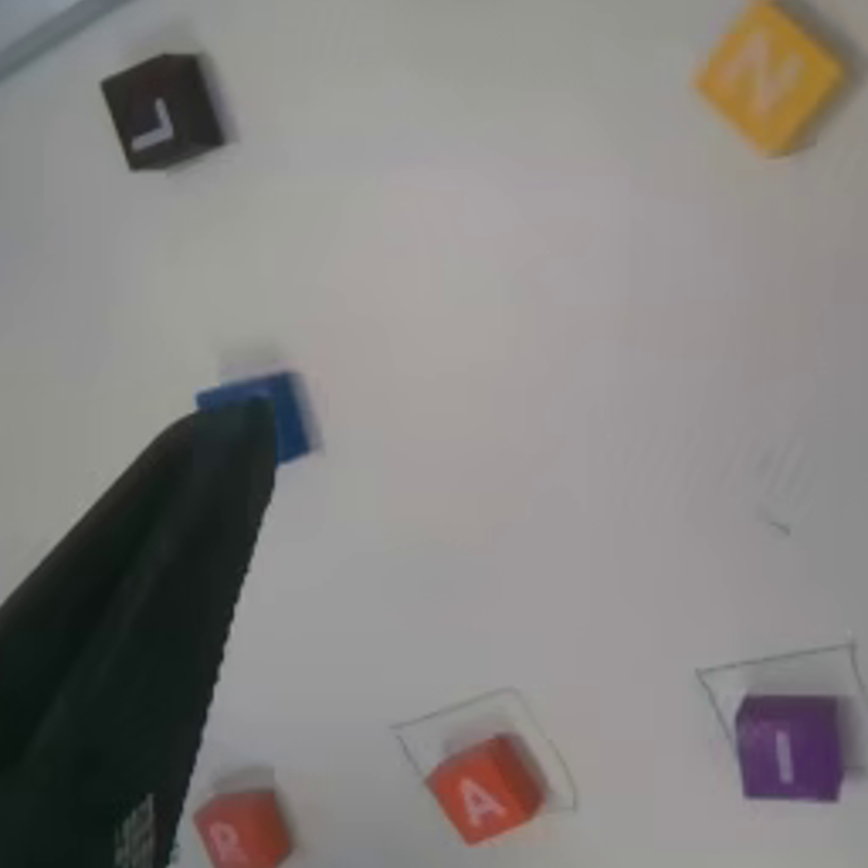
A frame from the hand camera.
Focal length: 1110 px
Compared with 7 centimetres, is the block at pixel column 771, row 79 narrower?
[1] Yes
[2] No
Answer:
1
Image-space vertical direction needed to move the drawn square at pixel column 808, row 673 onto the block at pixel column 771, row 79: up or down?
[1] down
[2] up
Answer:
2
